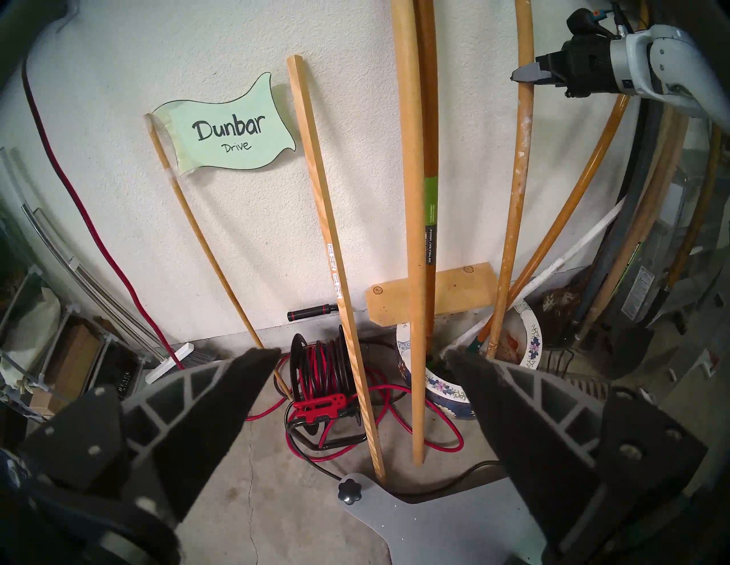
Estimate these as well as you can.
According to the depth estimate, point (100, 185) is 19.3 in from the camera.
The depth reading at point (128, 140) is 17.3 in.
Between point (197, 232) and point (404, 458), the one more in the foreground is point (197, 232).
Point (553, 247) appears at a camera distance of 31.6 in.
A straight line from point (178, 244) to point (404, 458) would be 33.7 in long.
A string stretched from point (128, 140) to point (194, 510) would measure 43.0 in.
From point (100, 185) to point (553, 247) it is 47.6 in.
